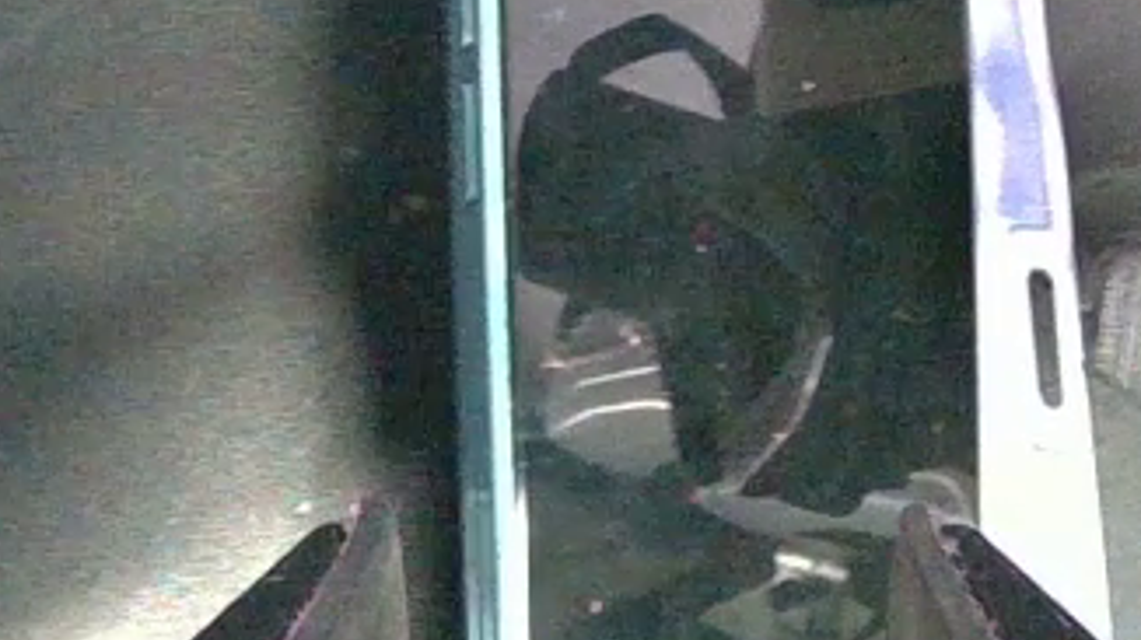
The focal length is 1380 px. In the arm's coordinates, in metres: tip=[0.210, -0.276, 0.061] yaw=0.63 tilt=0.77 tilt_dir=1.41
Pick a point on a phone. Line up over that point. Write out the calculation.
Phone: pixel (705, 148)
Spot straight below the gripper: (446, 513)
Offset right in the picture ≈ 0.028 m
Offset up in the picture ≈ 0.033 m
Picture right, in the arm's axes = (cos(yaw), sin(yaw)) = (cos(0.63), sin(0.63)) = (0.808, 0.589)
Picture up, in the arm's axes = (-sin(yaw), cos(yaw)) = (-0.589, 0.808)
Move = offset right · picture right + offset up · picture up = 0.028 · (0.808, 0.589) + 0.033 · (-0.589, 0.808) = (0.003, 0.043) m
New position = tip + move = (0.210, -0.276) + (0.003, 0.043) = (0.213, -0.233) m
Distance to move = √(0.003² + 0.043²) = 0.043 m
Lined up to begin with (within 0.02 m)? 0.043 ≥ 0.02, so no
